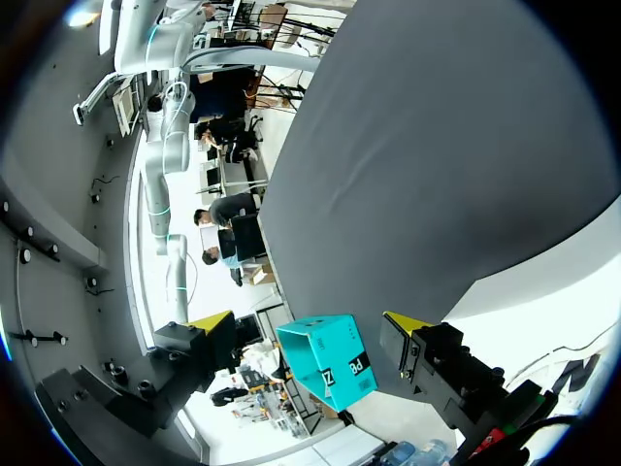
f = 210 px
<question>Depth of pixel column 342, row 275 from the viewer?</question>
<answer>About 60 cm.</answer>
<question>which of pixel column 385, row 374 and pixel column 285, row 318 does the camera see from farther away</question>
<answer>Pixel column 285, row 318.</answer>
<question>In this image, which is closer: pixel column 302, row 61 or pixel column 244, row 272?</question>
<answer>Pixel column 302, row 61.</answer>
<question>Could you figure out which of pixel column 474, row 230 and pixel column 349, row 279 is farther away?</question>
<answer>Pixel column 349, row 279.</answer>
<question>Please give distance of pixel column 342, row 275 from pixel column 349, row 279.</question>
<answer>About 4 cm.</answer>
